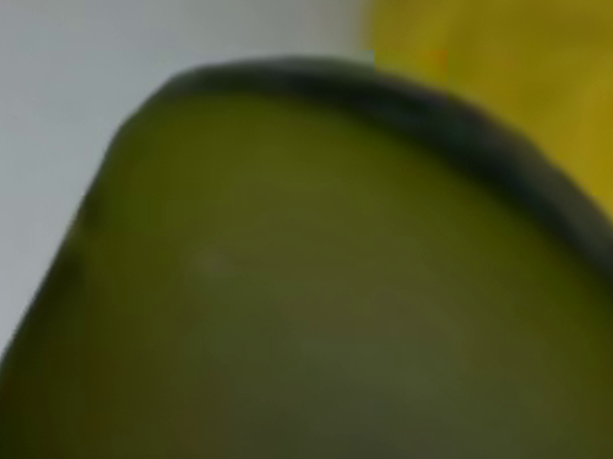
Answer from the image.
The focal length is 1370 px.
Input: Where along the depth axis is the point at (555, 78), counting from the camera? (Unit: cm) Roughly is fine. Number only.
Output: 18
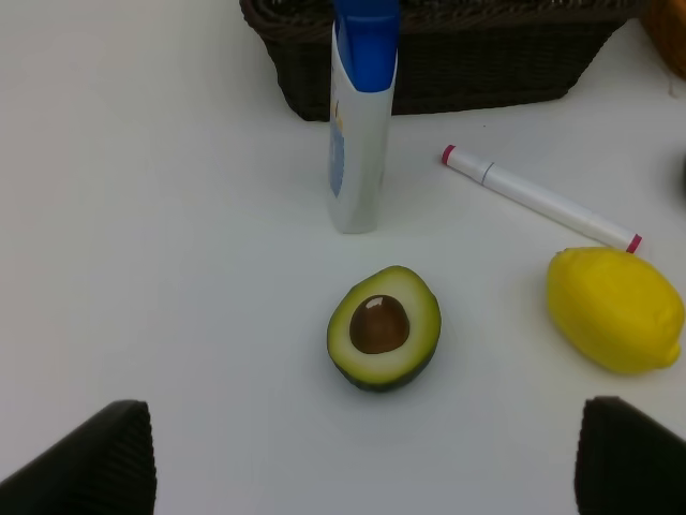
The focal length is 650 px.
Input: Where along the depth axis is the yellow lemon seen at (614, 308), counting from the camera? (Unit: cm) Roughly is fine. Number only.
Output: 38
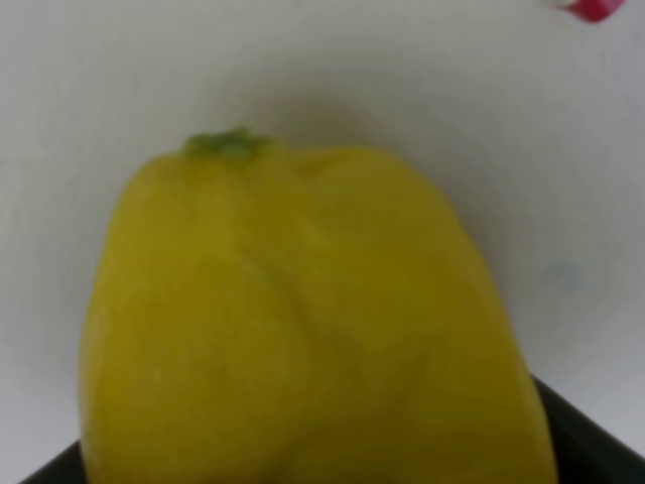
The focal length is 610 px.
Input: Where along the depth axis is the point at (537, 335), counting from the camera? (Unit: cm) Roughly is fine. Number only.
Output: 13
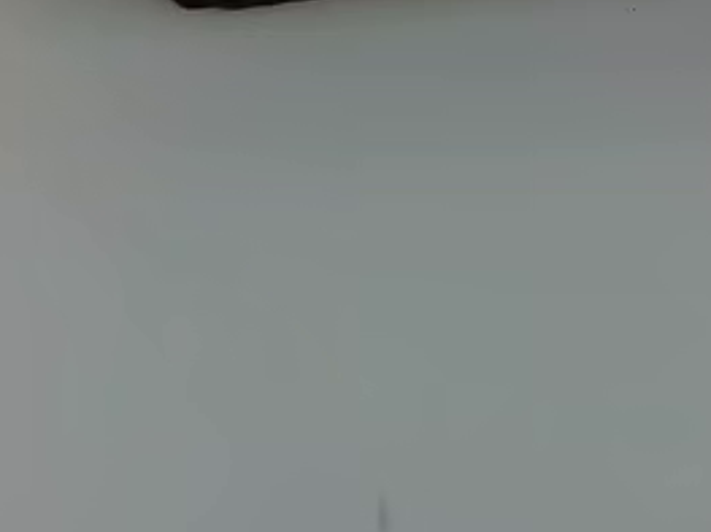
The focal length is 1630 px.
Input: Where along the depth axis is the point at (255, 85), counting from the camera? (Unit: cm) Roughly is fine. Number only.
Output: 52
